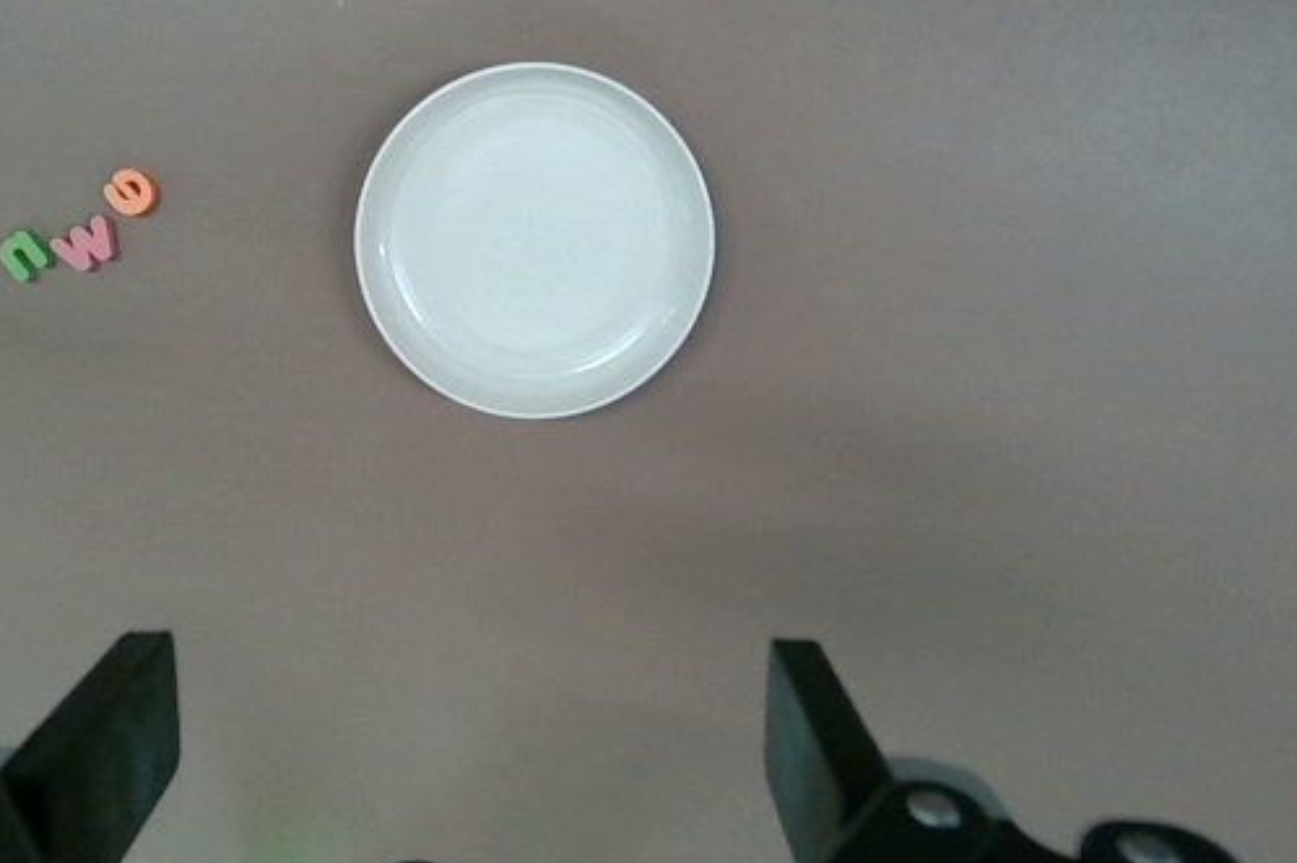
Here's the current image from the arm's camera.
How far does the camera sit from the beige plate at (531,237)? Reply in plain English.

In this image, the depth of the beige plate at (531,237) is roughly 574 mm.

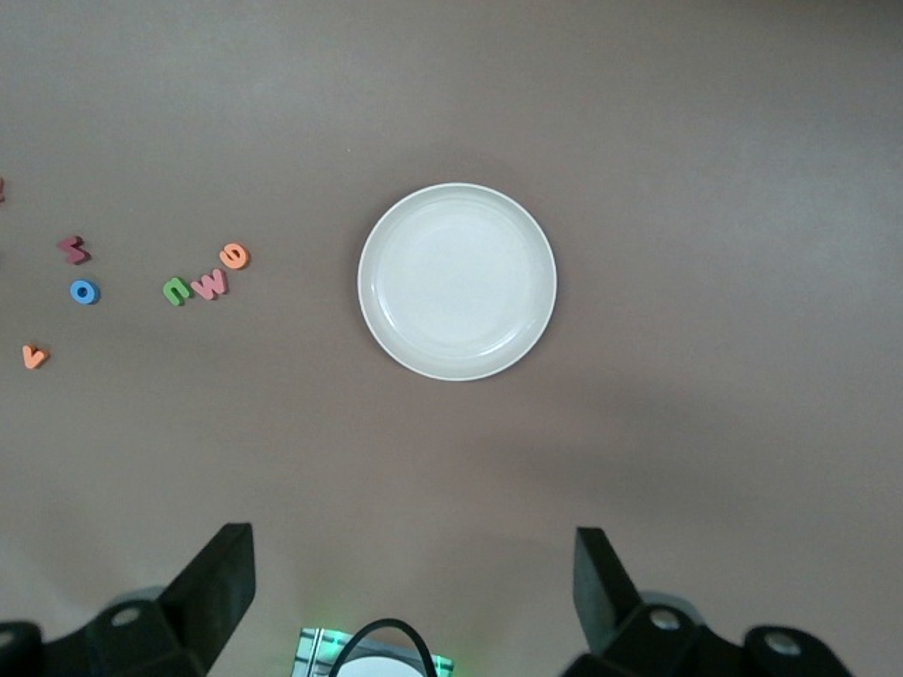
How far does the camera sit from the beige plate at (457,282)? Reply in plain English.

In this image, the depth of the beige plate at (457,282) is roughly 564 mm.

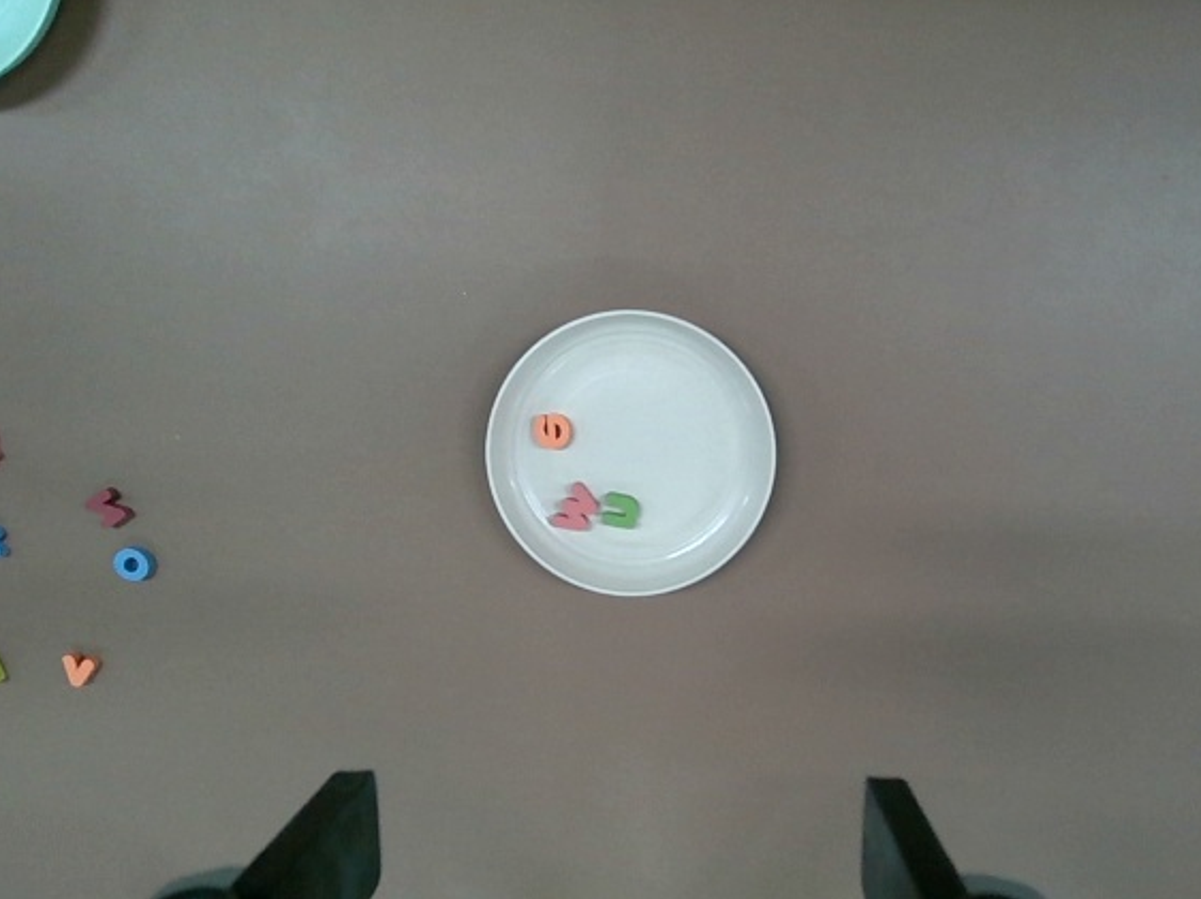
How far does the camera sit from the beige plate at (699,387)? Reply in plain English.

In this image, the depth of the beige plate at (699,387) is roughly 575 mm.

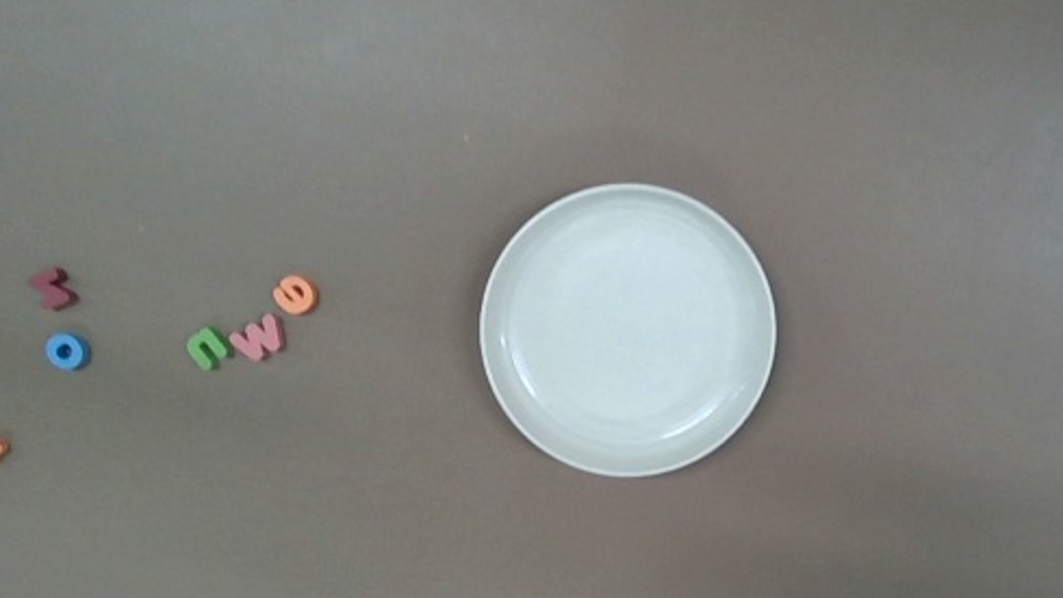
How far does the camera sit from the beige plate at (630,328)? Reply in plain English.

In this image, the depth of the beige plate at (630,328) is roughly 583 mm.

